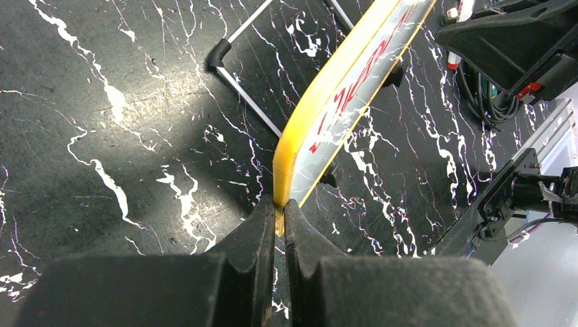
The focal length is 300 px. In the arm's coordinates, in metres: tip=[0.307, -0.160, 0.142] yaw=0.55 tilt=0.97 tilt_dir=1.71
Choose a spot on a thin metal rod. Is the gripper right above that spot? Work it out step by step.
Thin metal rod: at (221, 69)
Spot straight below the gripper: (208, 183)
Error right in the picture ≈ 0.010 m
Error up in the picture ≈ 0.099 m
Picture right, in the arm's axes = (cos(yaw), sin(yaw)) = (cos(0.55), sin(0.55)) = (0.853, 0.523)
Picture up, in the arm's axes = (-sin(yaw), cos(yaw)) = (-0.523, 0.853)
Move = error right × picture right + error up × picture up = 0.010 × (0.853, 0.523) + 0.099 × (-0.523, 0.853) = (-0.043, 0.090) m
Goal = tip + move = (0.307, -0.160) + (-0.043, 0.090) = (0.264, -0.070) m
Distance to move = √((-0.043)² + 0.090²) = 0.100 m
Lined up (within 0.02 m)? 0.100 ≥ 0.02, so no
